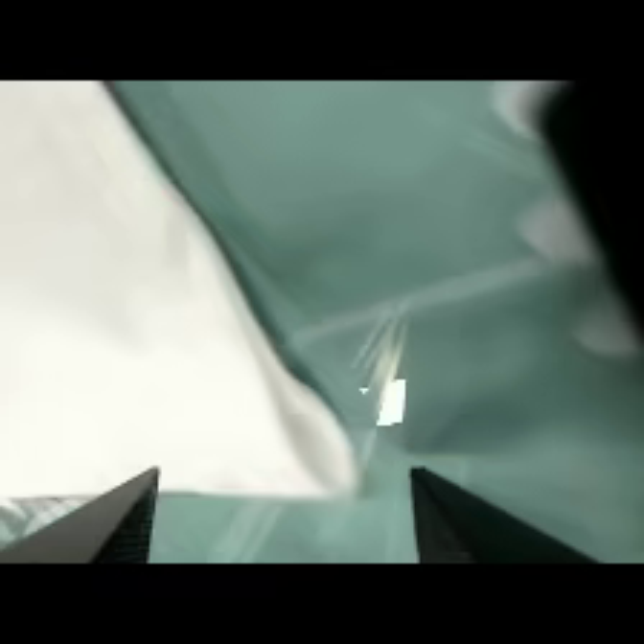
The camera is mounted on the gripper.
From the lens, the surface at 90,125 is about 16.6 cm away.
The estimated depth of the surface at 110,165 from the camera is 17.2 cm.
Seen from the camera, the surface at 165,130 lies at a depth of 15.8 cm.
The surface at 61,191 lies at roughly 18.6 cm from the camera.
Taking depth into account, the surface at 102,104 and the surface at 122,231 are 3.6 cm apart.
Of the surface at 122,231 and the surface at 102,104, the one in front from the camera's view is the surface at 102,104.
From the lens, the surface at 102,127 is about 16.5 cm away.
